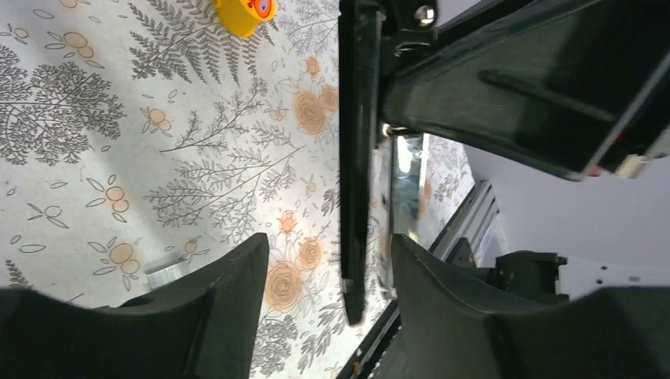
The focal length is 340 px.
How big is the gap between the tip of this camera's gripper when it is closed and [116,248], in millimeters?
142

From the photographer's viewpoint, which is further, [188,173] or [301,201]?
[301,201]

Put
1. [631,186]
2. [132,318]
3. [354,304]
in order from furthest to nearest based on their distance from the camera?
1. [631,186]
2. [354,304]
3. [132,318]

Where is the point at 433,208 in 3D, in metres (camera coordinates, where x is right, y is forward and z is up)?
(0.147, 0.518, -0.023)

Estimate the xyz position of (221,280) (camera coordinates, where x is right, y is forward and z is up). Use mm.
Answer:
(-30, 89, -23)

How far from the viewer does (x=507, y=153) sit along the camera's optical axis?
0.405 ft

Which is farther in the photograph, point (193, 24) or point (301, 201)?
point (301, 201)

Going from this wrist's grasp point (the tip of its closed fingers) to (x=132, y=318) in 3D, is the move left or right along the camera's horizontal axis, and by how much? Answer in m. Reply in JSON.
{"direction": "left", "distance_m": 0.027}

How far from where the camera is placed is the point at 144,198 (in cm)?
22.0

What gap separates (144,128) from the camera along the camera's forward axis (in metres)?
0.23

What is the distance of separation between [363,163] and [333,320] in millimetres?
242

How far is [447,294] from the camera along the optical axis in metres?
0.08

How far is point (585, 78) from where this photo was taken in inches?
4.48

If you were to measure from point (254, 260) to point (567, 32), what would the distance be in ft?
0.41

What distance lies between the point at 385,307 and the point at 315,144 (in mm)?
201

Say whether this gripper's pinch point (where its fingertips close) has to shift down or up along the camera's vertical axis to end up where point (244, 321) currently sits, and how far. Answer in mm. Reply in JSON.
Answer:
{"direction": "down", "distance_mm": 21}

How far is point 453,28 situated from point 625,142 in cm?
7.4

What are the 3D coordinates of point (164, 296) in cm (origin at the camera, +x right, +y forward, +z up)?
(-4.0, 7.8, -2.4)

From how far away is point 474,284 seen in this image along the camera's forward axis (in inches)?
3.47

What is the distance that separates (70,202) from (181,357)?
17.9cm

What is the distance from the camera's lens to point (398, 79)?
111 mm

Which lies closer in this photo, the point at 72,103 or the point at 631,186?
the point at 72,103

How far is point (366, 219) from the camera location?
143 millimetres

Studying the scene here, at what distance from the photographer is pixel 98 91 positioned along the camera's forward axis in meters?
0.21

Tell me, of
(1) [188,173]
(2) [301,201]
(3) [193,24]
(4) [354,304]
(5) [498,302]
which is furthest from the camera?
(2) [301,201]

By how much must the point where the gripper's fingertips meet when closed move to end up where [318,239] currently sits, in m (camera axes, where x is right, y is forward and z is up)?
(-0.015, 0.181, -0.026)

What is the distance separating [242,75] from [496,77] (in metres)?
0.23
